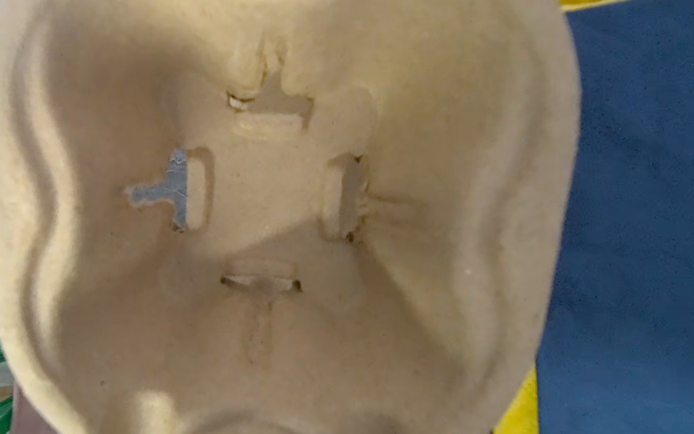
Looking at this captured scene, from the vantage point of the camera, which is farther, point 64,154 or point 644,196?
point 644,196

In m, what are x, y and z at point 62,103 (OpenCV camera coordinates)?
(-0.046, -0.018, 0.066)

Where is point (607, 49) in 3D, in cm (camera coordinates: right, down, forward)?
(5.9, -3.6, 12.5)

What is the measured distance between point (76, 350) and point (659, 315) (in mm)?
134

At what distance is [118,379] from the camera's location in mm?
82

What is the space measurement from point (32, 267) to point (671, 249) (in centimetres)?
14.0

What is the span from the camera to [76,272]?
73mm

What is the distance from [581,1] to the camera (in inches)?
5.15

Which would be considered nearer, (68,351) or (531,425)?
(68,351)

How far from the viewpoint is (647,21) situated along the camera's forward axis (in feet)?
0.41

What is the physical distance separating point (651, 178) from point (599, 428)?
0.195 feet

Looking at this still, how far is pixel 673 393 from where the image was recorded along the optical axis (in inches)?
4.91

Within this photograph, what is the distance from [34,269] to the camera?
2.69 inches

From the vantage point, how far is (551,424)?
0.435 feet

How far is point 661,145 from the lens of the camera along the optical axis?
0.410ft

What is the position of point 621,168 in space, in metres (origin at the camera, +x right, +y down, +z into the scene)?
(0.064, -0.010, 0.127)

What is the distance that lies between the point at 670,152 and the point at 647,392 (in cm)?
5.4

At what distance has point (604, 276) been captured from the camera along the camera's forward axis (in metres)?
0.13

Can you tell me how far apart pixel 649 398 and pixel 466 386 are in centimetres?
6.8

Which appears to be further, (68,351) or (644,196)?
(644,196)

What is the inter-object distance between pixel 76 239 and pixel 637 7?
133 mm
